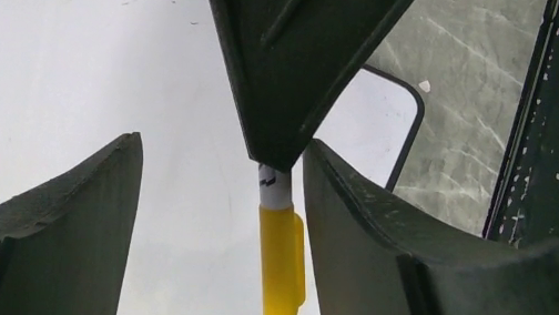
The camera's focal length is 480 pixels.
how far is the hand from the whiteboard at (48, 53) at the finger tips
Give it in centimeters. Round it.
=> Roughly 27 centimeters.
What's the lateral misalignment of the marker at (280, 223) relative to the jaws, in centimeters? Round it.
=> For the marker at (280, 223): 2 centimeters to the right.
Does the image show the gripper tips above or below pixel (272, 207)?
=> In the image, the gripper tips are above pixel (272, 207).
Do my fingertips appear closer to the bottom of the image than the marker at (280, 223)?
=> No.
